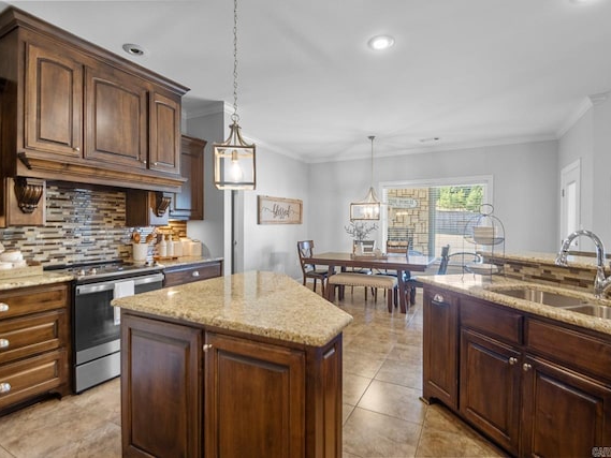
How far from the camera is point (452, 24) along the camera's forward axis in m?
2.37

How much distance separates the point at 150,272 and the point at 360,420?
7.19 ft

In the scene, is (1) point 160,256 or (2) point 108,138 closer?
(2) point 108,138

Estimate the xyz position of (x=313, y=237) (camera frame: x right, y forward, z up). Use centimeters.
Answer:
(17, 740, -19)

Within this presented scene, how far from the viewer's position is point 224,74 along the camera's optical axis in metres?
3.18

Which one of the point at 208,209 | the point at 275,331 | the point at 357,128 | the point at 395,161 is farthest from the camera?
the point at 395,161

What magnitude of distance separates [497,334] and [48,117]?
11.2ft

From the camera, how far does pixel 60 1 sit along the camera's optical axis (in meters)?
2.13

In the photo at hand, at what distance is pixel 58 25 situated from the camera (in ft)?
7.84

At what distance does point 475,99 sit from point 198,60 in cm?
309

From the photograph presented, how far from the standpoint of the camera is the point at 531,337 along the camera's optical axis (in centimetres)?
169

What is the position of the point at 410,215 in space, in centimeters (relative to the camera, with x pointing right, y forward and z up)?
(213, 660, 28)

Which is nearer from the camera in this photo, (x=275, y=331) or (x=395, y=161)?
(x=275, y=331)

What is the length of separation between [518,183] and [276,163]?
14.1 feet

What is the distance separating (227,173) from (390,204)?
511cm

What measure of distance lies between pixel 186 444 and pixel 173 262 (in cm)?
222

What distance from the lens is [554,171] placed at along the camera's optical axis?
532 centimetres

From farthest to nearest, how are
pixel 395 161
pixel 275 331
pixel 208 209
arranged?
pixel 395 161
pixel 208 209
pixel 275 331

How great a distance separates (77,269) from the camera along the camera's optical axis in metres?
2.85

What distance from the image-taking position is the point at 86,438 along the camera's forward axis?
6.67ft

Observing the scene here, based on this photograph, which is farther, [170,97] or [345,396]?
[170,97]

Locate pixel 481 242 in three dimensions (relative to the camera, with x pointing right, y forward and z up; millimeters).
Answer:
(1351, 2504, -107)

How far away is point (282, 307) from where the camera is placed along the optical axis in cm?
158
